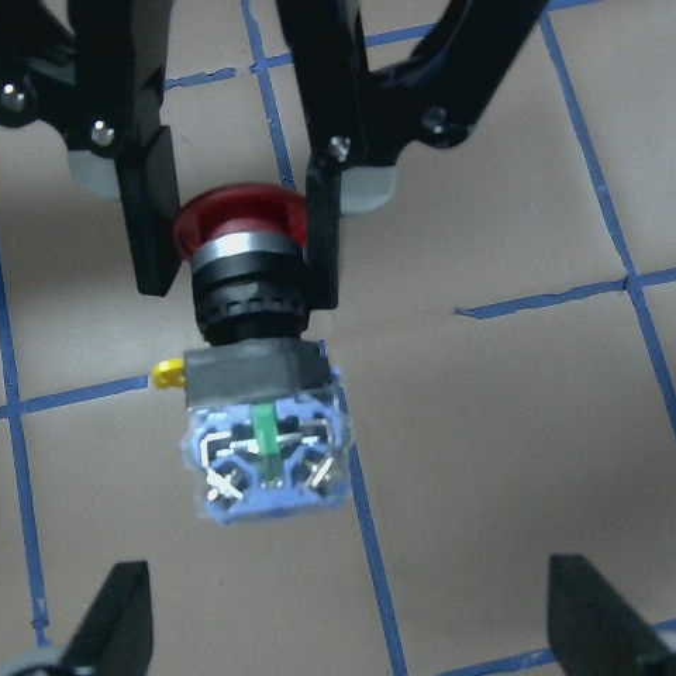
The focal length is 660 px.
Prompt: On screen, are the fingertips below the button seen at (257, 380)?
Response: Yes

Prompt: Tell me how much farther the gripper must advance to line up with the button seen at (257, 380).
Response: Approx. 1.5cm

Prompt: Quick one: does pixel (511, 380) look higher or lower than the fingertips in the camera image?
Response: Higher

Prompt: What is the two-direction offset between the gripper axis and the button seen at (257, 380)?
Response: Left 2.2cm and up 4.5cm

